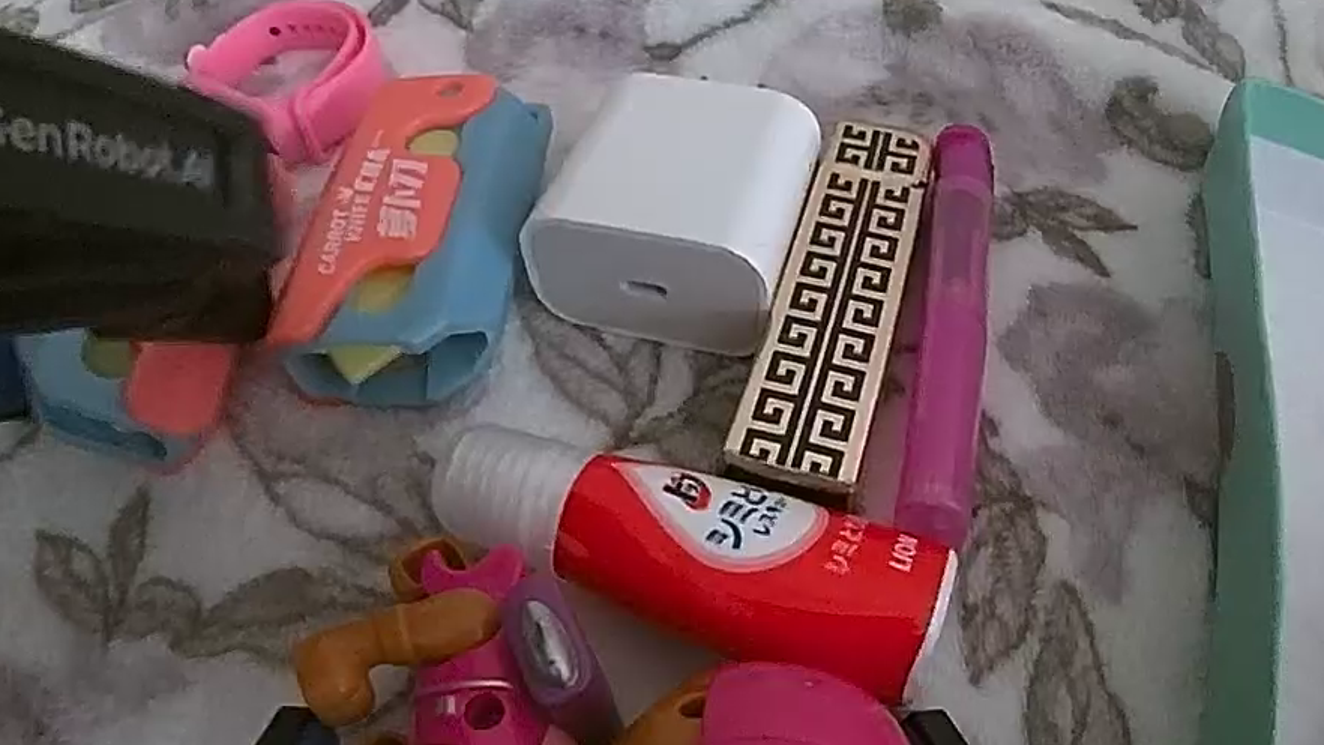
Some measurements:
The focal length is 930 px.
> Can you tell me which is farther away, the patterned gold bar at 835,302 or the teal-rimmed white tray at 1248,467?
patterned gold bar
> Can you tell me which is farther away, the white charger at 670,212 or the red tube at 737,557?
white charger
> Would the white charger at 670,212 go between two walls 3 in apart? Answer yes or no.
yes
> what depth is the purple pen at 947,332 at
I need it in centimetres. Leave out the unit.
13.6
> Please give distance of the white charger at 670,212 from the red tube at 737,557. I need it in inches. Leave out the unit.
2.3
